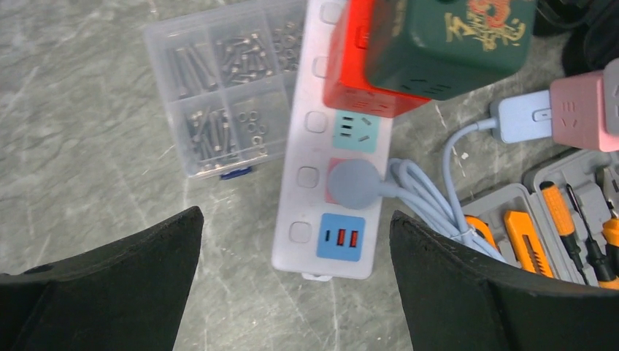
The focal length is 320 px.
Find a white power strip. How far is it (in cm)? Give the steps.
Position in the image: (325, 233)
Endpoints: (289, 134), (389, 148)
Span in the image = sqrt((389 - 289)**2 + (148 - 134)**2) = 101 px
Real span ~ 7.7 cm
Distance = focal length * real span / span in the image = 320 * 7.7 / 101 = 24.4 cm
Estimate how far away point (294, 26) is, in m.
0.311
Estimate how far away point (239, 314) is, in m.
0.309
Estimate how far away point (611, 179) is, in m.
0.326
